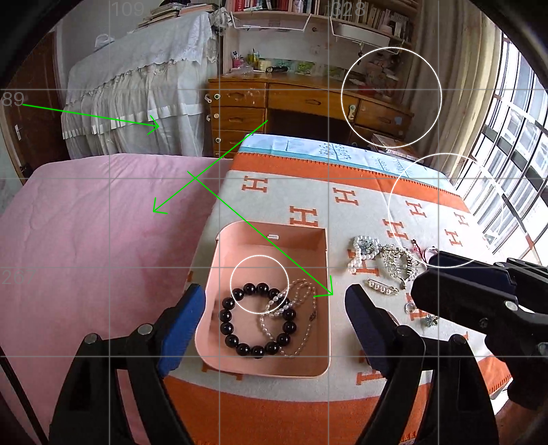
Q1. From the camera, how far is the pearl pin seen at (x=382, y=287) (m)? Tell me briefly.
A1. Looks like 0.261m.

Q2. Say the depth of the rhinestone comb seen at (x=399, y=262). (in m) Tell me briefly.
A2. Approximately 0.288m.

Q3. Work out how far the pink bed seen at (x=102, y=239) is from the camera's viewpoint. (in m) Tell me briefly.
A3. 0.428m.

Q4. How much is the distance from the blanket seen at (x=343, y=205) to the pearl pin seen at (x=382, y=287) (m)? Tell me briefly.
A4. I get 0.165m.

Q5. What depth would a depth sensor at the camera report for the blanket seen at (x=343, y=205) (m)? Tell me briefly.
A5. The camera is 0.365m from the blanket seen at (x=343, y=205).

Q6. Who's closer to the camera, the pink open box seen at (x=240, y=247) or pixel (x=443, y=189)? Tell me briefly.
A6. The pink open box seen at (x=240, y=247), I think.

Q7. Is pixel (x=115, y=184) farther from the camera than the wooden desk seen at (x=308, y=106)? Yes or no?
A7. no

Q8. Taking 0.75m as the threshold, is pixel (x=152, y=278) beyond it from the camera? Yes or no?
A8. no

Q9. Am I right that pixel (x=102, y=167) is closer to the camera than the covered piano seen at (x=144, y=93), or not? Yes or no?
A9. yes

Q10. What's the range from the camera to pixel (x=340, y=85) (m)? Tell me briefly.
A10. The camera is 1.022m from pixel (x=340, y=85).

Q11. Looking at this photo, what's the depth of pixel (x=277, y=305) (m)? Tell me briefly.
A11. 0.236m, roughly.

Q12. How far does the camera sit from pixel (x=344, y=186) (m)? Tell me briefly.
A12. Approximately 0.403m.

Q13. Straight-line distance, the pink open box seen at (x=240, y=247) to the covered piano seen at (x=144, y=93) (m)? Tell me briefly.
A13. 1.266m

